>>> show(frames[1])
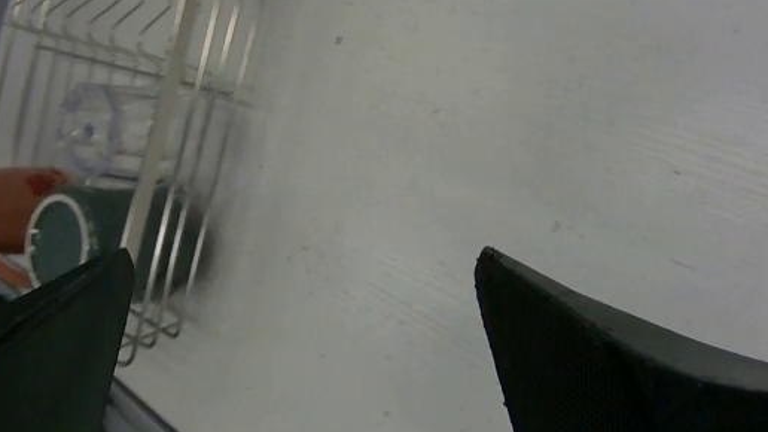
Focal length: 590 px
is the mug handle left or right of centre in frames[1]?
Left
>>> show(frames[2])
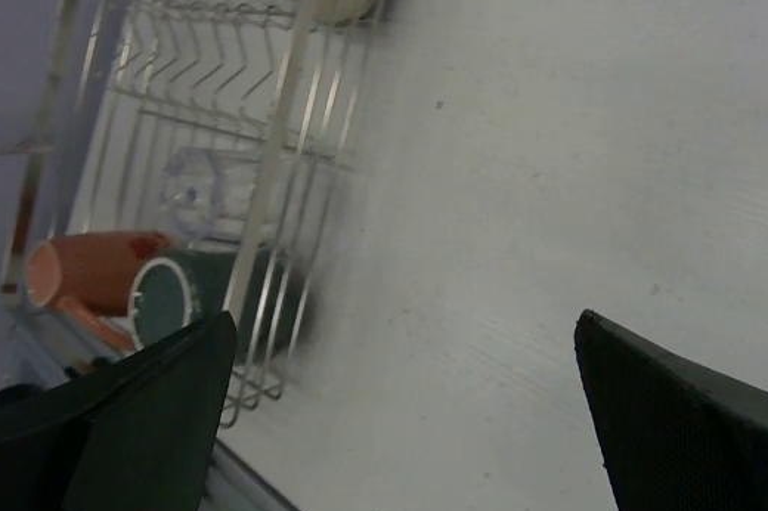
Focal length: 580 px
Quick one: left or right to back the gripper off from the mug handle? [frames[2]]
Right
